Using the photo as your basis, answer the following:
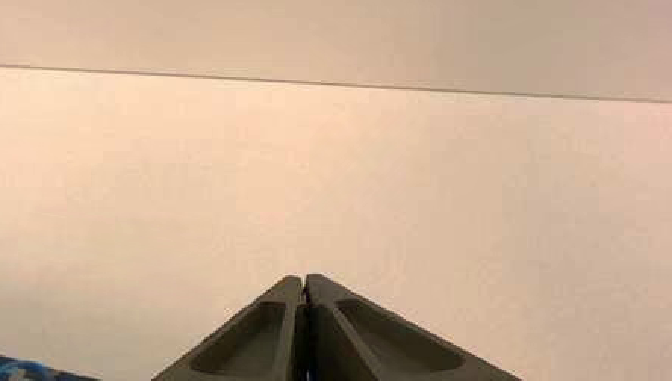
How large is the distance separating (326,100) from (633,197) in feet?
0.985

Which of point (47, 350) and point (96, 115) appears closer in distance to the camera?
point (47, 350)

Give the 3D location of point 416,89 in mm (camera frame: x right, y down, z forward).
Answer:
(83, -106, 687)

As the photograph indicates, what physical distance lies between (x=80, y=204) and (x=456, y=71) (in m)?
0.396

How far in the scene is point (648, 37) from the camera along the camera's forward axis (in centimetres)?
60.7

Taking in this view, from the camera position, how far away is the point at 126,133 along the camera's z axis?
66.5 centimetres

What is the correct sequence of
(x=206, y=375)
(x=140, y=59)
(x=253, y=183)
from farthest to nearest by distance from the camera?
(x=140, y=59), (x=253, y=183), (x=206, y=375)

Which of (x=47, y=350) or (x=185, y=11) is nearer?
(x=47, y=350)

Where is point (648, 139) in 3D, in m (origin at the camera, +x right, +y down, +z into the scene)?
(0.282, -0.046, 0.615)

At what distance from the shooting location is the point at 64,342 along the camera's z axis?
1.640 ft

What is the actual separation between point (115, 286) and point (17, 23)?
0.382 meters

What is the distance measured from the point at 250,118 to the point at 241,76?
7.5 centimetres

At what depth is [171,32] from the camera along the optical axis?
68.9 cm

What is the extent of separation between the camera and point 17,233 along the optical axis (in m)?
0.581

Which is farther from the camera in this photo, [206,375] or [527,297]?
[527,297]

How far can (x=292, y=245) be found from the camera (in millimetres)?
555

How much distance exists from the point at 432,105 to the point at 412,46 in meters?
0.063

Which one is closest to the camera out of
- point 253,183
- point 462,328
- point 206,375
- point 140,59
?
point 206,375

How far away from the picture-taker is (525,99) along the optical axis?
0.663 meters

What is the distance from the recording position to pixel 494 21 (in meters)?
0.618

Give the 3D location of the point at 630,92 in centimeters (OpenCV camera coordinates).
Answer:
(28.2, -9.5, 65.2)

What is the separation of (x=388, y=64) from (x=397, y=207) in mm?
175

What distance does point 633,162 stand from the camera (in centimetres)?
59.9
